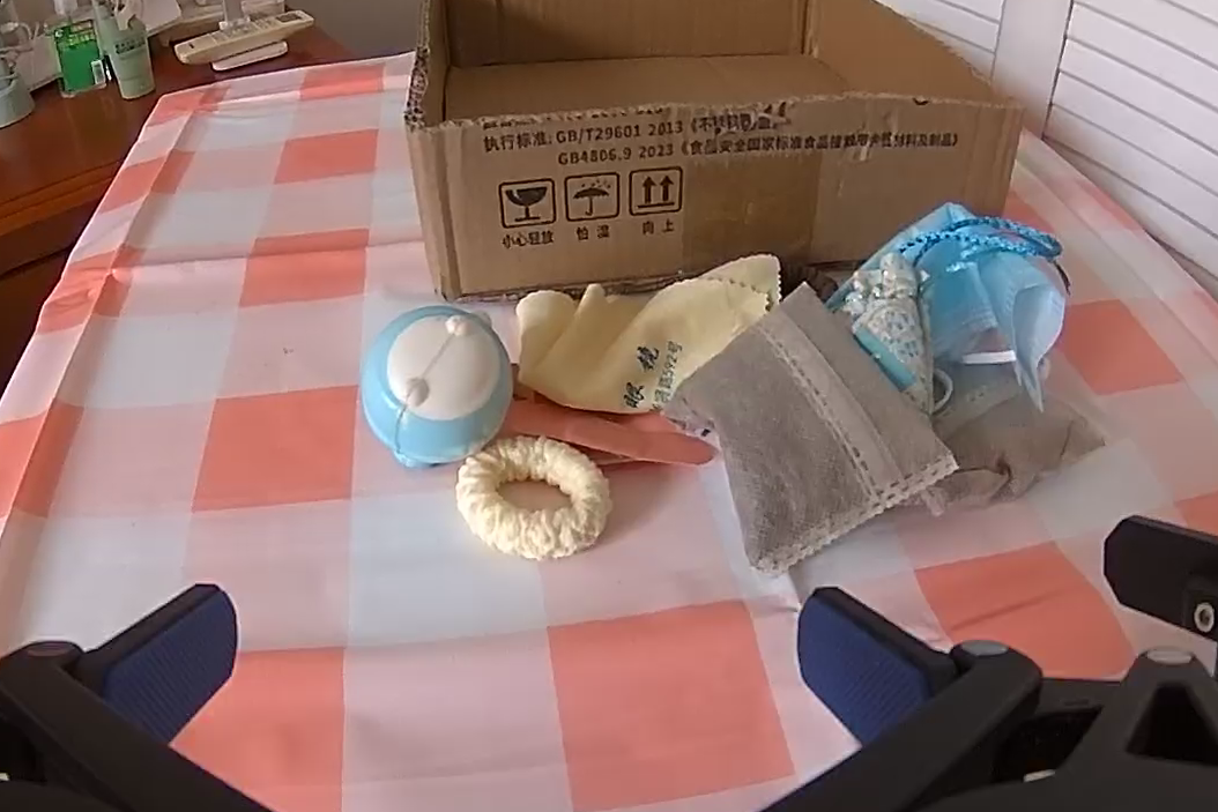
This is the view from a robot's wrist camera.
Prompt: If the grey pouch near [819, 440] swapped spots with whatever lies at the centre of the frame, would the grey pouch head right or left?
1: right 2: left
Response: 2

Prompt: Ignoring the half of the frame that the part of the pink-and-white checked cloth near [178, 430] is in, which half remains to look at, right or left?
1: right 2: left
Response: 1

Prompt: To slide the grey pouch away from the centre of the photo, which side of it should I push, left or right?
1: left 2: right
Response: 1

